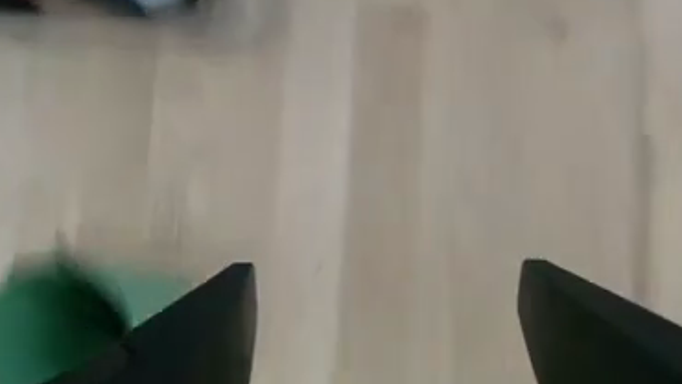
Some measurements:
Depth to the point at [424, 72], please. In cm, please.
39.7cm.
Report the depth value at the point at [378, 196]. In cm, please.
39.5cm.
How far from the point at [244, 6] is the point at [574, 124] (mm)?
235mm.
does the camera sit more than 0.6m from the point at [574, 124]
No.
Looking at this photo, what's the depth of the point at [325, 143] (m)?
0.400m.
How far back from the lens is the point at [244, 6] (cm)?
41.0cm.
